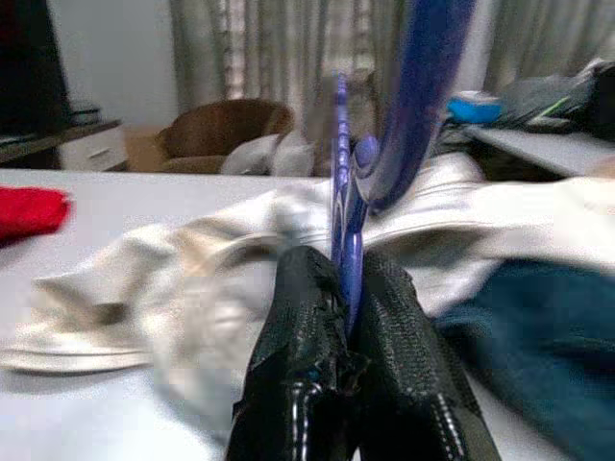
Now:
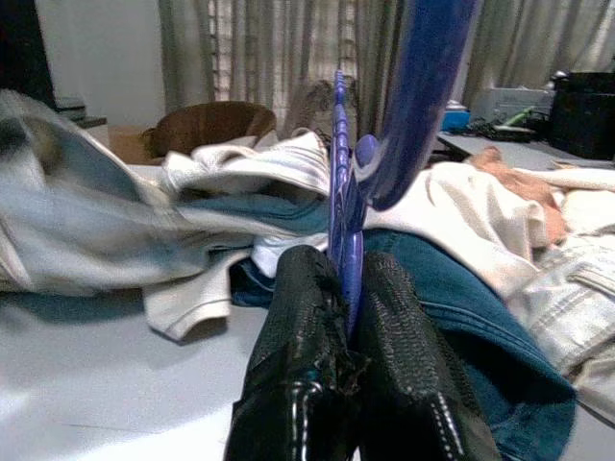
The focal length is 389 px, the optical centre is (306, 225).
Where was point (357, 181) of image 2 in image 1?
on the gripper
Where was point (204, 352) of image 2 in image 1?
hidden
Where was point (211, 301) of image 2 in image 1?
hidden
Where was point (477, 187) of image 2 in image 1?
out of view
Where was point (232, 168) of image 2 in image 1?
hidden
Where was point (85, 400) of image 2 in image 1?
out of view
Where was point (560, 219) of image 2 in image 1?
out of view
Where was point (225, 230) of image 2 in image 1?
hidden
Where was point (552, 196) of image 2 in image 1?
out of view
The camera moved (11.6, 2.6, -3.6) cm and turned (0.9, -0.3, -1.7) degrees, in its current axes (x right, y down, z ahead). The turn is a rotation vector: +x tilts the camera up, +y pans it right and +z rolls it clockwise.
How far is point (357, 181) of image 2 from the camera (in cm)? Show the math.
In image 1: it moves with the camera, so can't triangulate
Depth by eye ≈ 6.7 cm
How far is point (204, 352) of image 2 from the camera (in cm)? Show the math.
In image 1: hidden, so can't triangulate
Depth by eye ≈ 29.8 cm
